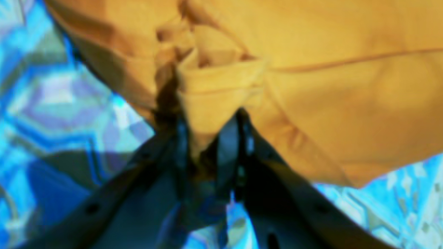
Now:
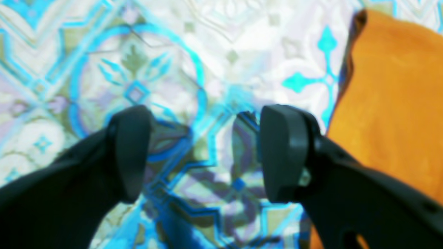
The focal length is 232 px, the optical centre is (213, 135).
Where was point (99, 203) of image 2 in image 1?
on the gripper
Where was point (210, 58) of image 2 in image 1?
out of view
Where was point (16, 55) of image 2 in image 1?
out of view
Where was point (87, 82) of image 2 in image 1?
out of view
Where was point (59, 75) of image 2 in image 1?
out of view
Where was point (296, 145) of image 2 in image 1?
moved
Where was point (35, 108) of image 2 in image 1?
out of view
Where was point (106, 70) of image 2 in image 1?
out of view
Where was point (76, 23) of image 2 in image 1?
out of view
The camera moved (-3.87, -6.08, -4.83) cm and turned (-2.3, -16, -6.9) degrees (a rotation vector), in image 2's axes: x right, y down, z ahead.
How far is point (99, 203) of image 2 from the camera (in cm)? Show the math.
Same point in image 1: it moves with the camera, so can't triangulate
Depth by eye ≈ 8.2 cm
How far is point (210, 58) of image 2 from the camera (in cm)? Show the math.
Same point in image 1: out of view, so can't triangulate
Depth by eye ≈ 15.0 cm
